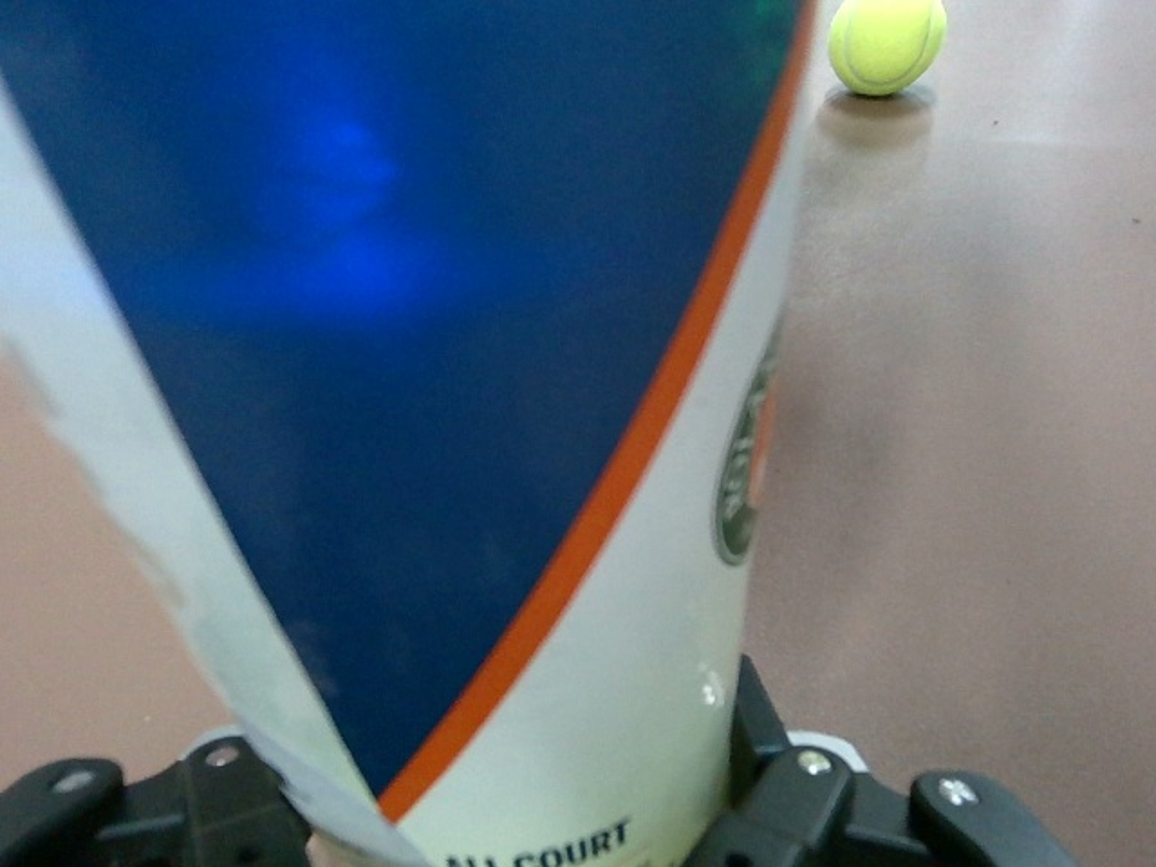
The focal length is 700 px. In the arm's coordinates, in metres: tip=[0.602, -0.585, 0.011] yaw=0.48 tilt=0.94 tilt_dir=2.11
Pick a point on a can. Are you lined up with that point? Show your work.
Can: pixel (470, 362)
Where the gripper would land if it went straight down: (546, 729)
Gap right in the image ~ 0.012 m (measured in the arm's xy plane; from this camera angle, the point appears left of the landing spot)
Gap up in the image ~ -0.036 m (measured in the arm's xy plane; from this camera angle, the point appears above the landing spot)
Image right, in the arm's axes = (cos(yaw), sin(yaw)) = (cos(0.48), sin(0.48)) = (0.887, 0.462)
Image up, in the arm's axes = (-sin(yaw), cos(yaw)) = (-0.462, 0.887)
Move = gap right * image right + gap up * image up = 0.012 * (0.887, 0.462) + (-0.036) * (-0.462, 0.887) = (0.027, -0.026) m
Target = tip + move = (0.602, -0.585) + (0.027, -0.026) = (0.629, -0.611) m
Distance to move = sqrt(0.027**2 + (-0.026)**2) = 0.037 m
Lined up (within 0.02 m)? 0.037 >= 0.02, so no
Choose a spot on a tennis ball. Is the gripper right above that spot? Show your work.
Tennis ball: pixel (887, 42)
Where the gripper would land if it went straight down: (546, 729)
Gap right in the image ~ 0.203 m
Gap up in the image ~ 0.388 m
Image right, in the arm's axes = (cos(yaw), sin(yaw)) = (cos(0.48), sin(0.48)) = (0.887, 0.462)
Image up, in the arm's axes = (-sin(yaw), cos(yaw)) = (-0.462, 0.887)
Move = gap right * image right + gap up * image up = 0.203 * (0.887, 0.462) + 0.388 * (-0.462, 0.887) = (0.001, 0.438) m
Target = tip + move = (0.602, -0.585) + (0.001, 0.438) = (0.603, -0.147) m
Distance to move = sqrt(0.001**2 + 0.438**2) = 0.438 m
Lined up (within 0.02 m)? 0.438 >= 0.02, so no
